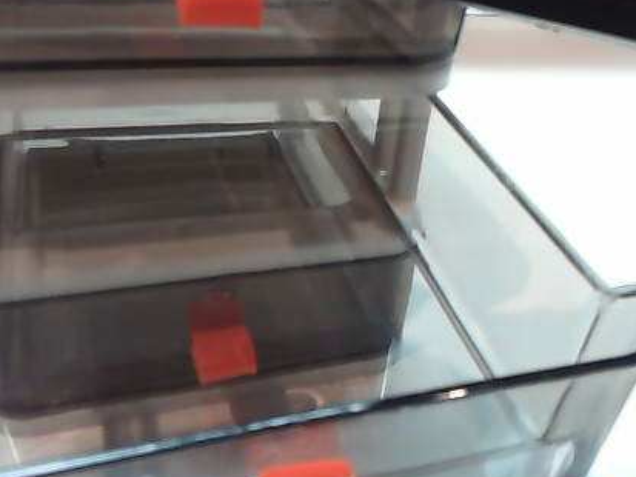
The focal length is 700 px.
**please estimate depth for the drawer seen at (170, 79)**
0.164m.

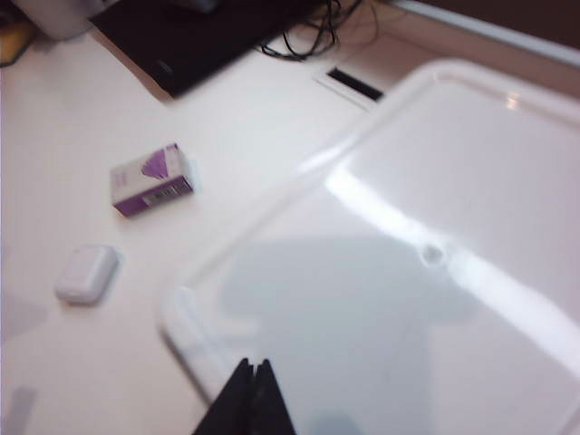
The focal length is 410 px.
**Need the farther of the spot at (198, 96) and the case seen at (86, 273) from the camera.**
The spot at (198, 96).

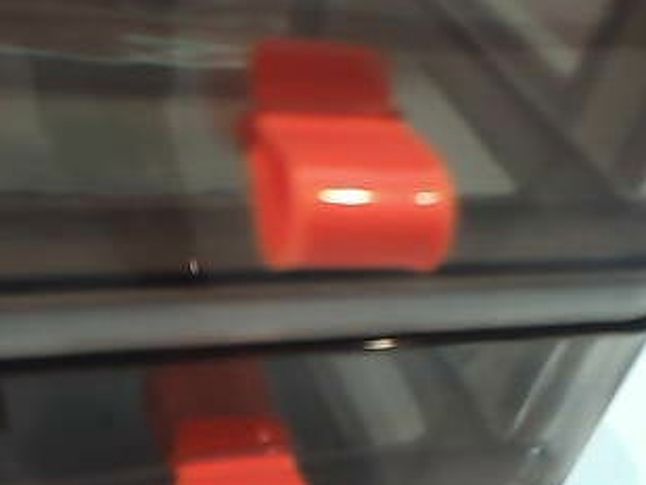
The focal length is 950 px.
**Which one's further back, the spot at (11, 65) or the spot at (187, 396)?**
The spot at (187, 396).

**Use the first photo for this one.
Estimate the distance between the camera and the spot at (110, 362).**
0.210m.

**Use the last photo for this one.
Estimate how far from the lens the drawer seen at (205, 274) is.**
0.107m.

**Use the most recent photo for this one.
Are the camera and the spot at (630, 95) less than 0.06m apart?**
No.

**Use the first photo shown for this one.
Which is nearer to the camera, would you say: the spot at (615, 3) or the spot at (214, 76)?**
The spot at (615, 3).

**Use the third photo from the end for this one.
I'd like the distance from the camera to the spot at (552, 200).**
0.348m.

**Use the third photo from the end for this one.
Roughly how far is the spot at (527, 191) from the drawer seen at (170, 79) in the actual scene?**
0.237m.

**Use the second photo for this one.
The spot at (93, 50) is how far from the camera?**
0.703m.

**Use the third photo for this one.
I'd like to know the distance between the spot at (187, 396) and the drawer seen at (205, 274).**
0.020m.

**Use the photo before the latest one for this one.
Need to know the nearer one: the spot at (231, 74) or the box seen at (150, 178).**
The box seen at (150, 178).

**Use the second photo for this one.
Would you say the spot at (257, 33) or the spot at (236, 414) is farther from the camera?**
The spot at (257, 33).

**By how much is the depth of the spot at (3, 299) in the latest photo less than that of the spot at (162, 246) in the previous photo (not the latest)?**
0.289m.

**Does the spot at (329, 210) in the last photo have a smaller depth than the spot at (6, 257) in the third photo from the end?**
Yes.

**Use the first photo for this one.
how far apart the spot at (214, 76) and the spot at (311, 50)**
0.023m.

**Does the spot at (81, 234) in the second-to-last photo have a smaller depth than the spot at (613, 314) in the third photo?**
No.

